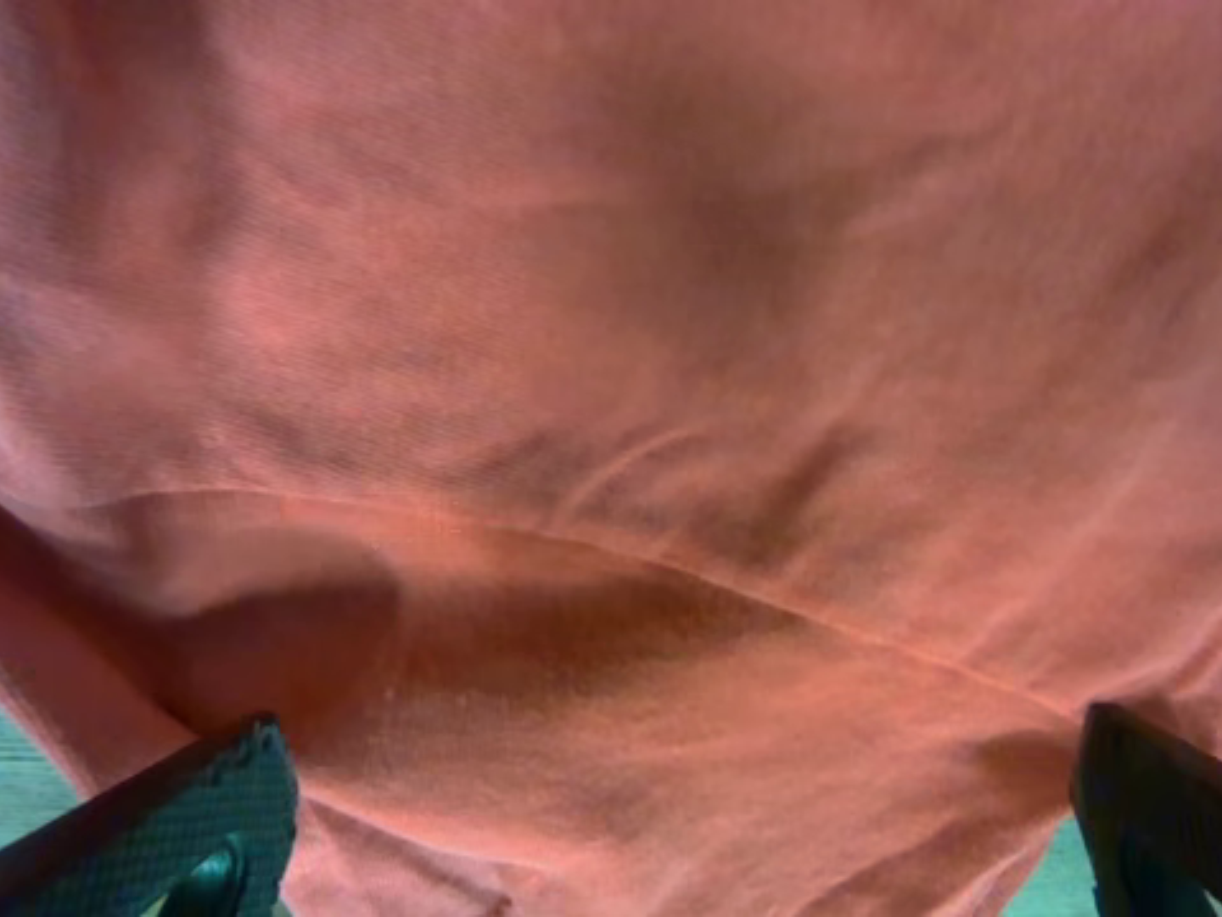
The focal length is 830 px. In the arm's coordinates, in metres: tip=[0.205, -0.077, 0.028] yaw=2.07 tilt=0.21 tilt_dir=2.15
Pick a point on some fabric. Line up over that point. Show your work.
Fabric: pixel (663, 403)
Where the gripper would land: (630, 568)
Offset right in the image ~ 0.006 m
Offset up in the image ~ 0.028 m
Image right, in the arm's axes = (cos(yaw), sin(yaw)) = (cos(2.07), sin(2.07)) = (-0.479, 0.878)
Image up, in the arm's axes = (-sin(yaw), cos(yaw)) = (-0.878, -0.479)
Move = offset right * image right + offset up * image up = 0.006 * (-0.479, 0.878) + 0.028 * (-0.878, -0.479) = (-0.027, -0.008) m
Target = tip + move = (0.205, -0.077) + (-0.027, -0.008) = (0.178, -0.085) m
Distance to move = sqrt((-0.027)**2 + (-0.008)**2) = 0.028 m
Already lined up (within 0.02 m)? 0.028 >= 0.02, so no
